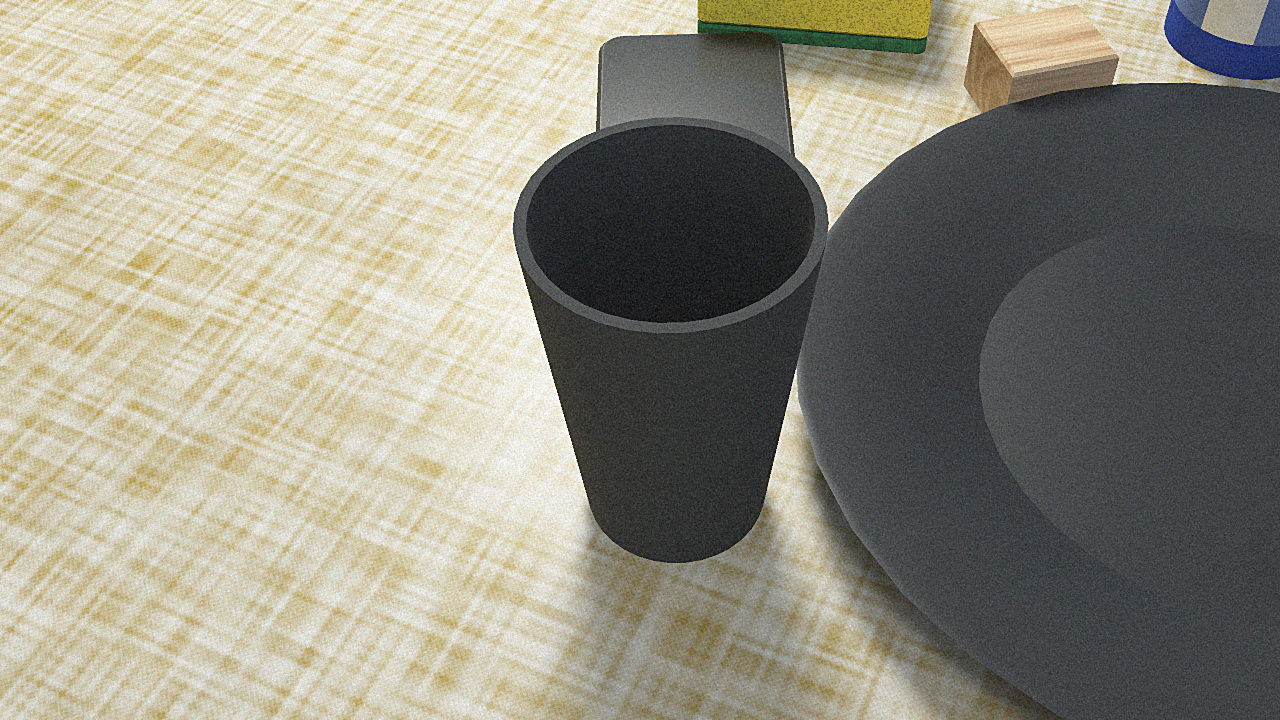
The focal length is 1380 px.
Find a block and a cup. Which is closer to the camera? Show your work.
Block: pixel (1036, 57), depth ≈ 47.2 cm
Cup: pixel (672, 258), depth ≈ 36.5 cm
Comparison: 36.5 < 47.2
Closer to the camera: cup
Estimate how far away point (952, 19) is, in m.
0.54
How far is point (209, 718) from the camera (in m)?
0.35
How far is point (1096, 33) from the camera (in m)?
0.48
